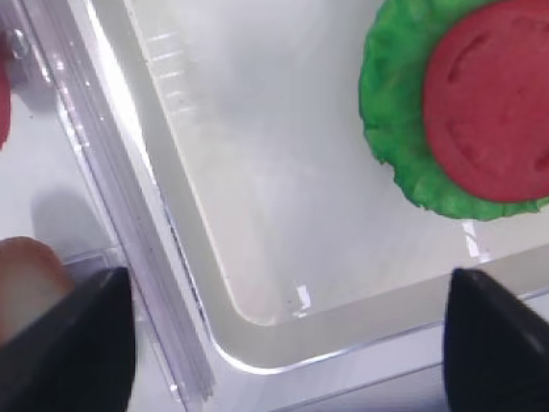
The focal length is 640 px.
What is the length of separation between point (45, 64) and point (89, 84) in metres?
0.020

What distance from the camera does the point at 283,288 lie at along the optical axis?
1.021 feet

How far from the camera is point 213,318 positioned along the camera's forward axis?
12.23 inches

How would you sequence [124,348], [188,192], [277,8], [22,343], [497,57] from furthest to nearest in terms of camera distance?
[188,192]
[277,8]
[497,57]
[124,348]
[22,343]

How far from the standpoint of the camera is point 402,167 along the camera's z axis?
269 millimetres

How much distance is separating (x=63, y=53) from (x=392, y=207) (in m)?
0.161

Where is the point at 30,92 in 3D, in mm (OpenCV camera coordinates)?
(-104, -49, 275)

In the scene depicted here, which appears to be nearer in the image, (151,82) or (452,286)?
(452,286)

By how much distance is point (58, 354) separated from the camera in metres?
0.089

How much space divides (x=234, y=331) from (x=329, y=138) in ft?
0.337

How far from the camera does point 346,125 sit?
286mm

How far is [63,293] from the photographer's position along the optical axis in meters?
0.281

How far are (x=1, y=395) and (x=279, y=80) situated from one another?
0.216 meters

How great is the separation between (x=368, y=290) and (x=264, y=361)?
2.32 inches

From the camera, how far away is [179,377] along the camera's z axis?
1.057ft

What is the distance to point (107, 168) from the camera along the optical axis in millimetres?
288

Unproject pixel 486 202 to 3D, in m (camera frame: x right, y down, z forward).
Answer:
(0.092, -0.002, 0.280)

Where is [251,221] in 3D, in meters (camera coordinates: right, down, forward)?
(-0.011, 0.007, 0.300)

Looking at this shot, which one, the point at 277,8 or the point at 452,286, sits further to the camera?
the point at 277,8

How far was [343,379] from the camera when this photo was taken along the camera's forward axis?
0.327 meters

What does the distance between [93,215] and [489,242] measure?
0.606ft

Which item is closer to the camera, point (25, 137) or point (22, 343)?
point (22, 343)

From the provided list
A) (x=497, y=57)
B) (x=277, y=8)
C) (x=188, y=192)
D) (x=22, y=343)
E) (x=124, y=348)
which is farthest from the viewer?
(x=188, y=192)
